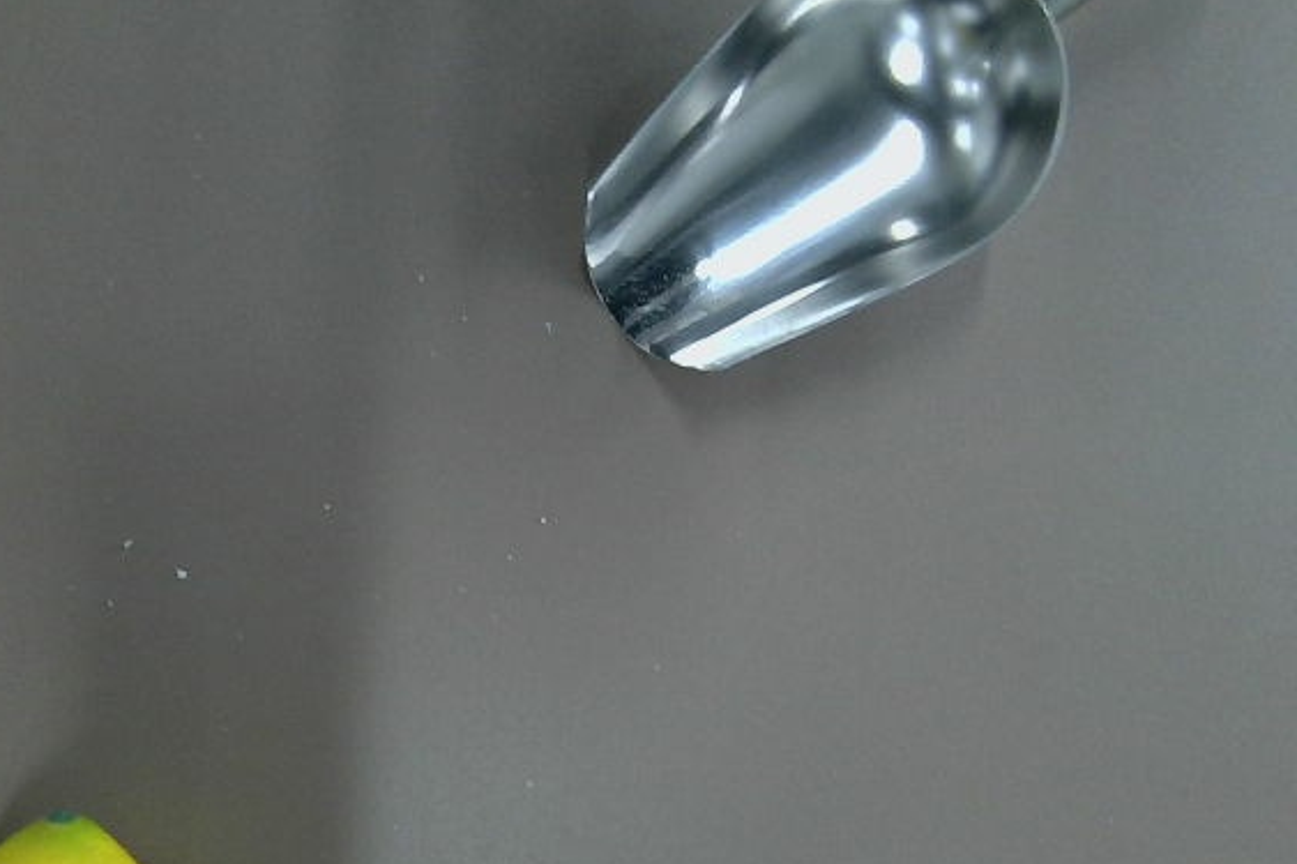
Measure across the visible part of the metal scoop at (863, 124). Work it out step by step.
Real size ≈ 9.7 cm
Edges: (750, 12), (982, 243)
Apparent size = sqrt((982 - 750)^2 + (243 - 12)^2) = 327 px
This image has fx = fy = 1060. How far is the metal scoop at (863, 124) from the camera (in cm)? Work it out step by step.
Distance = focal length * real size / apparent size = 1060 * 9.7 / 327 = 31.4 cm
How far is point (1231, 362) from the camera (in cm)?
35.5
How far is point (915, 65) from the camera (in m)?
0.32
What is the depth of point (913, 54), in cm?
31.8
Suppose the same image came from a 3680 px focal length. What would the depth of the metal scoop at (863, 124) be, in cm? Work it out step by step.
Distance = focal length * real size / apparent size = 3680 * 9.7 / 327 = 109.2 cm
